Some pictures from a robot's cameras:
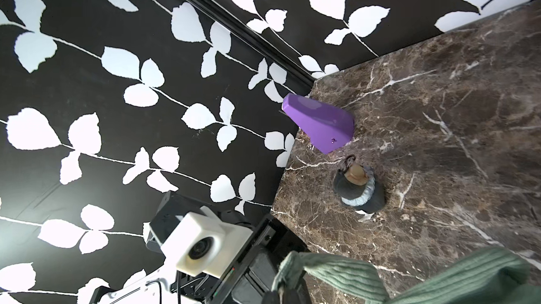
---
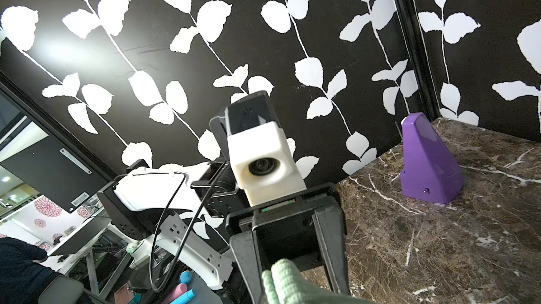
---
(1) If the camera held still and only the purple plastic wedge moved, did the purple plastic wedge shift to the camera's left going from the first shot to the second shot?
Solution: No.
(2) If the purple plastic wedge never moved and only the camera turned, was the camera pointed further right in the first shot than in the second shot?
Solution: Yes.
